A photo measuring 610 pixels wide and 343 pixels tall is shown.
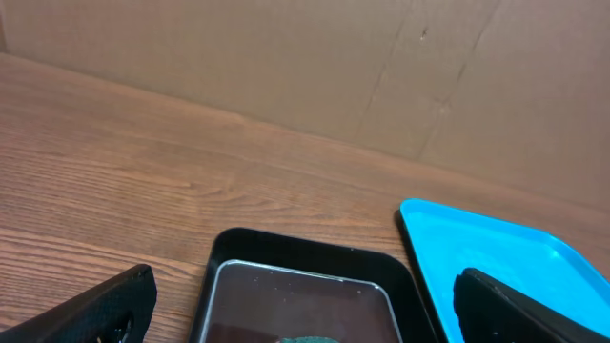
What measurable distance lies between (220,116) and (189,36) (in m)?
0.142

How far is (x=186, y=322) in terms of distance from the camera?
0.239m

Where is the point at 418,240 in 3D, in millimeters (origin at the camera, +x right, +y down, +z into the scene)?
(151, 91, 413)

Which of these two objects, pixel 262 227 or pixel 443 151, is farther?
pixel 443 151

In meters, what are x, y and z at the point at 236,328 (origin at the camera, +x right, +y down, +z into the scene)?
(-0.054, 0.123, 0.242)

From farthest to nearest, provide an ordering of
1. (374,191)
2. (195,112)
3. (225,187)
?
(195,112) → (374,191) → (225,187)

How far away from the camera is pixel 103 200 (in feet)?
1.045

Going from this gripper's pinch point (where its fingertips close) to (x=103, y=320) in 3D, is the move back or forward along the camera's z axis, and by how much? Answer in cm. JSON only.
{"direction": "back", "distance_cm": 2.4}

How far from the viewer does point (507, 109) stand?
1.970ft

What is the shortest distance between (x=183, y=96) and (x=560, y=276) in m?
0.672

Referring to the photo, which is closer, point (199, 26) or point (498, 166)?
point (199, 26)

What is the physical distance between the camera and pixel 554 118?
0.612 meters

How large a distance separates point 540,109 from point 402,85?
287 mm

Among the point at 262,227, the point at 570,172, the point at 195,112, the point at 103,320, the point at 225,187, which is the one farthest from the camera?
the point at 570,172

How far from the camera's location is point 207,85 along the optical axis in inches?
22.23

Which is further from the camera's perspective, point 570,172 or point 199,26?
point 570,172

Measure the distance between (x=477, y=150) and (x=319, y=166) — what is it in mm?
360

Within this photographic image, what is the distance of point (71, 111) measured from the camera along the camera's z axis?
441 mm

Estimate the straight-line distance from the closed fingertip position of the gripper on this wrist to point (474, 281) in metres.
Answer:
0.049

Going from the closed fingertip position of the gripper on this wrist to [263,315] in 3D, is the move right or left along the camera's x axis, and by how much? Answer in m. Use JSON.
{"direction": "left", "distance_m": 0.034}

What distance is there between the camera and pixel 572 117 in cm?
61.2

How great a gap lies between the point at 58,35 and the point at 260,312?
0.576 metres

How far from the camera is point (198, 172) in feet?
1.328

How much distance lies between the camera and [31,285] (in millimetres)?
229

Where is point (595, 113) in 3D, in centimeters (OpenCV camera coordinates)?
(57.5, -11.6, 61.0)

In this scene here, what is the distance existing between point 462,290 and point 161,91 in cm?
60.0

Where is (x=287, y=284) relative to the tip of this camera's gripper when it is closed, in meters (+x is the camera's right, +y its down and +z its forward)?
(-0.017, 0.072, 0.196)
